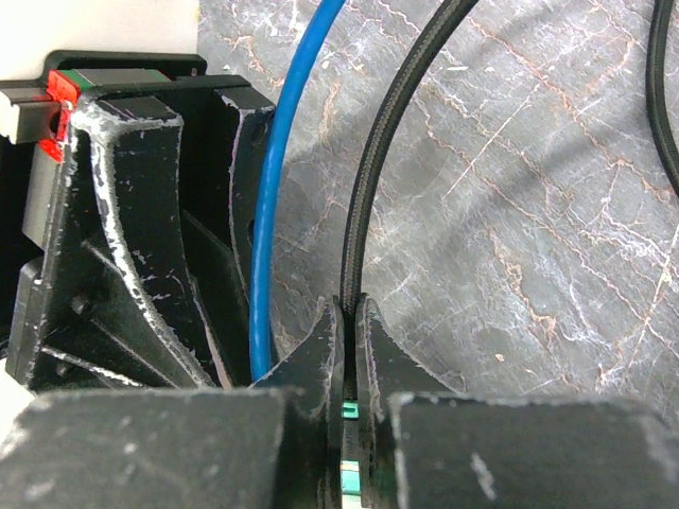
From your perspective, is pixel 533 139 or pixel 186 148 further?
pixel 533 139

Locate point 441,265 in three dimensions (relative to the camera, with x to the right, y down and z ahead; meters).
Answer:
(0.042, 0.005, 0.187)

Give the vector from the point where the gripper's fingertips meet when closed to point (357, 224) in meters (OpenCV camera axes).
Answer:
(0.001, -0.026, -0.022)

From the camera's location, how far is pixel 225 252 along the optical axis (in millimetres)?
142

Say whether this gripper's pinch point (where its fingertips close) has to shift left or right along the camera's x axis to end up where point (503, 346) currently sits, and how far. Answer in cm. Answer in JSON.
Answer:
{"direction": "right", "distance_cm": 6.0}

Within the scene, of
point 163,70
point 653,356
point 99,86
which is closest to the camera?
point 99,86

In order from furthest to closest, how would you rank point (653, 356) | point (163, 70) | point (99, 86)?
point (653, 356) → point (163, 70) → point (99, 86)

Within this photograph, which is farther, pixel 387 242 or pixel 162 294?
pixel 387 242

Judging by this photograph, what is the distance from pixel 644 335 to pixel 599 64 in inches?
4.30

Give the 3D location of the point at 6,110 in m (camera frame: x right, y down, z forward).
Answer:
(-0.067, -0.029, 0.094)

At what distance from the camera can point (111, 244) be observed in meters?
0.104

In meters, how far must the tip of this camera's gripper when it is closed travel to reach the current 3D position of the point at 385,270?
0.046

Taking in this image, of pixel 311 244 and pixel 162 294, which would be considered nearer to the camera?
pixel 162 294

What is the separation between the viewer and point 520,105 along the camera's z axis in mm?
187

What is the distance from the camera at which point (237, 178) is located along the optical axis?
0.448ft

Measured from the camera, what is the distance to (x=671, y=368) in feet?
0.538

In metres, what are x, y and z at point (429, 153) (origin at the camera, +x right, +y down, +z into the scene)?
(0.038, -0.043, 0.193)

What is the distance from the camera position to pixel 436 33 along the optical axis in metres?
0.111

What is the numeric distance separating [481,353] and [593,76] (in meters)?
0.121

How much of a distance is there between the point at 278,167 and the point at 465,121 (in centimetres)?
9.4

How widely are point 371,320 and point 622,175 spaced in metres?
0.126

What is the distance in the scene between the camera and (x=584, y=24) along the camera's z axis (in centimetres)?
18.4

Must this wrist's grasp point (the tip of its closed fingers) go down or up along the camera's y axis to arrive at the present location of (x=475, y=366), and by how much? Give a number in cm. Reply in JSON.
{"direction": "down", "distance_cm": 2.7}

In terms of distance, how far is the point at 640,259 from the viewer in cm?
17.0

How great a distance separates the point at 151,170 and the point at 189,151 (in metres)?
0.032

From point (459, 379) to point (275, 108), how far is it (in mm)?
123

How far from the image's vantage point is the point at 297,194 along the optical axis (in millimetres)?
205
